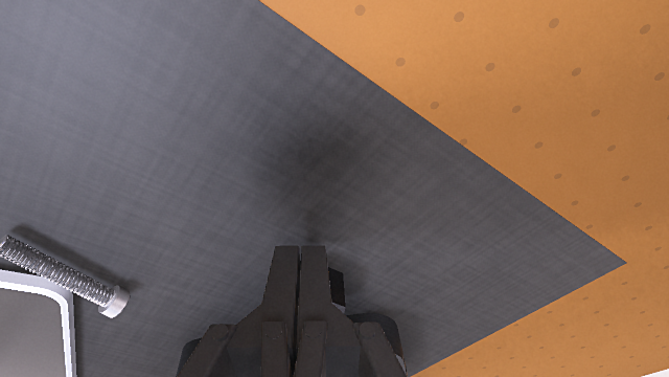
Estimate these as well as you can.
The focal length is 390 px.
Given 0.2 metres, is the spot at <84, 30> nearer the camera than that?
Yes.
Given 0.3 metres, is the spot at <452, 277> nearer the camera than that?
Yes.
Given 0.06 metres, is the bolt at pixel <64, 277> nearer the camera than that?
No.
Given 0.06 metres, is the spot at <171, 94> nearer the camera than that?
No.
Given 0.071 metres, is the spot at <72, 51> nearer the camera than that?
No.
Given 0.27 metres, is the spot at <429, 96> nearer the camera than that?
Yes.
